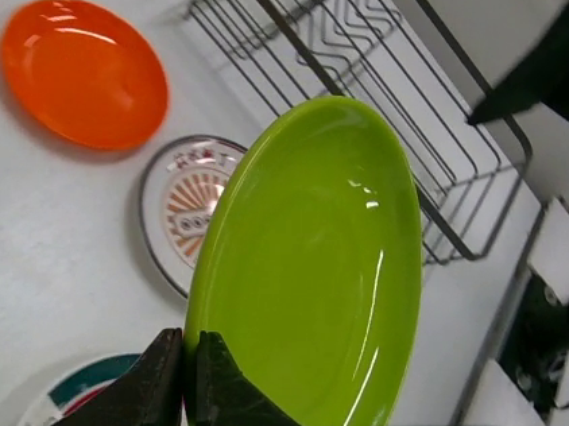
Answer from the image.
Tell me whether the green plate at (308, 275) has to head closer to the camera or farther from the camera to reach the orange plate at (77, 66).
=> Farther.
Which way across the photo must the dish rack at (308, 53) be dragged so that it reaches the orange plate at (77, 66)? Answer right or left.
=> Left.
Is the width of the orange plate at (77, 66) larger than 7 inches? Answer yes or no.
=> No.
